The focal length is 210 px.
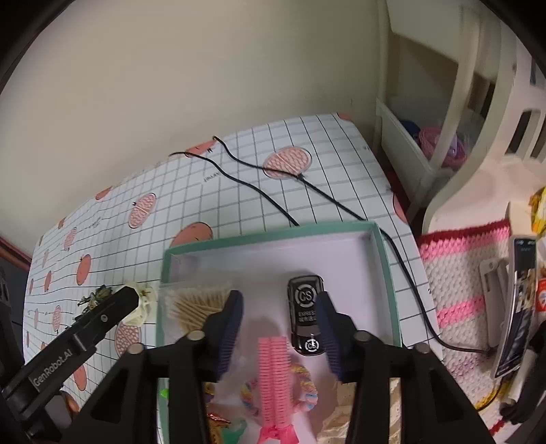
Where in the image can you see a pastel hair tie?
(305, 389)

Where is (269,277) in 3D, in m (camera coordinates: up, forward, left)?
(-0.036, 0.207, 0.007)

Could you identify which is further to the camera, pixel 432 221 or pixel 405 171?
pixel 405 171

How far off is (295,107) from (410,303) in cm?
37.8

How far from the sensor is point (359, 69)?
0.266 meters

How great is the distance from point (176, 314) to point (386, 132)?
0.448 m

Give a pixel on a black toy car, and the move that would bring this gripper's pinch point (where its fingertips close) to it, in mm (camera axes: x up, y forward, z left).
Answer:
(305, 316), offset (-23, 29, -22)

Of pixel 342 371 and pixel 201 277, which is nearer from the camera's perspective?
pixel 342 371

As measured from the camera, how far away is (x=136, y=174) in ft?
1.182

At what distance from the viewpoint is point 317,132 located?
0.297m

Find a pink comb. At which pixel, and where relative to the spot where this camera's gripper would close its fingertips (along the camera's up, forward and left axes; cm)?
[276,372], offset (-6.5, 1.0, 0.1)

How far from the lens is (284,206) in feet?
0.808

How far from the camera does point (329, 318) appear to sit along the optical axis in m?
0.088

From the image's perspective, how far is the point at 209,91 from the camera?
0.296 m

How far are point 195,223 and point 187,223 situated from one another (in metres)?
0.014

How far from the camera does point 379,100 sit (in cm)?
30.1

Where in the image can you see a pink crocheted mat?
(471,273)

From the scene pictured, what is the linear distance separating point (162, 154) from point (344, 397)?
52.5cm

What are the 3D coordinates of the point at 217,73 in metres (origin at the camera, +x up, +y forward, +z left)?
(0.290, 0.266, 0.102)

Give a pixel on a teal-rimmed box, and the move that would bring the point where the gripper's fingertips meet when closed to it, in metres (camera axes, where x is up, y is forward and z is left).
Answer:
[270, 237], offset (0.040, 0.075, 0.008)

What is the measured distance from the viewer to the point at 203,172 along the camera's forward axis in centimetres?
30.7

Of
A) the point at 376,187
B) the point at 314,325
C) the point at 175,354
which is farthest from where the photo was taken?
the point at 376,187
